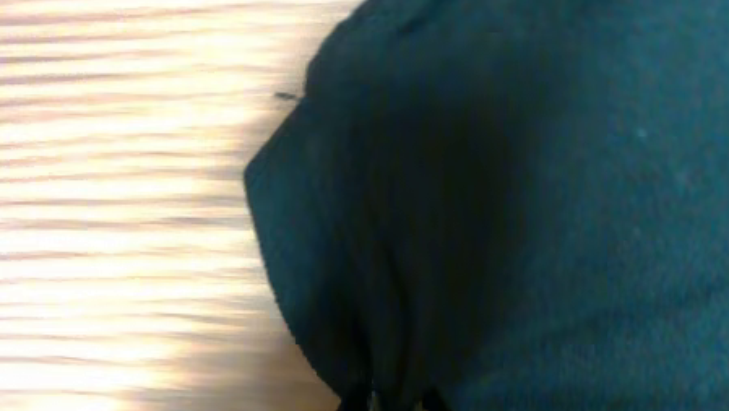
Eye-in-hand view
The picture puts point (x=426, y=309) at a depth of 9.5 centimeters.
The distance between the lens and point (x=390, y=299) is 9.7 centimeters.
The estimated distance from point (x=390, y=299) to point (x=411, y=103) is 3.6 centimeters.
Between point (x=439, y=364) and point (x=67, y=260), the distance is 7.9 centimeters.
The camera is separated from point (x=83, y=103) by 11.0 centimeters.
